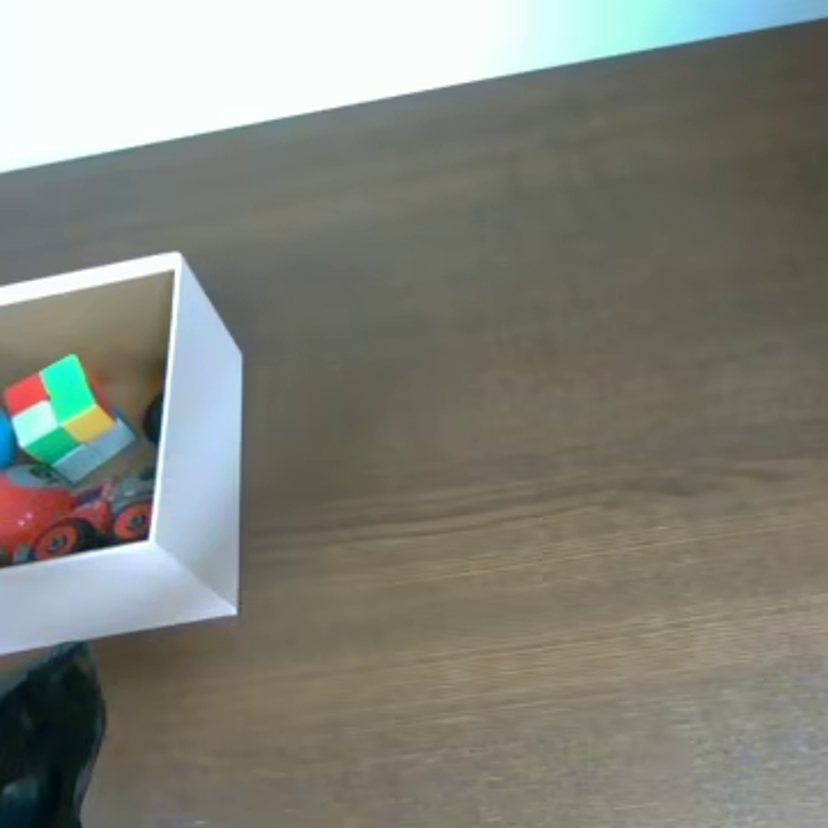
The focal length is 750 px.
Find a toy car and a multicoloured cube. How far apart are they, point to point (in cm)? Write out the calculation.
Toy car: at (37, 520), depth ~ 41.3 cm
Multicoloured cube: at (72, 435), depth ~ 45.5 cm
Difference across the image ~ 4.6 cm
Depth difference = 45.5 - 41.3 = 4.2 cm
Straight-line distance = sqrt(difference across the image**2 + depth difference**2) = sqrt(4.6**2 + 4.2**2) = 6.2 cm
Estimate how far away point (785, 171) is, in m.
0.550
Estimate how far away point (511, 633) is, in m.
0.395
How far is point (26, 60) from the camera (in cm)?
59.7
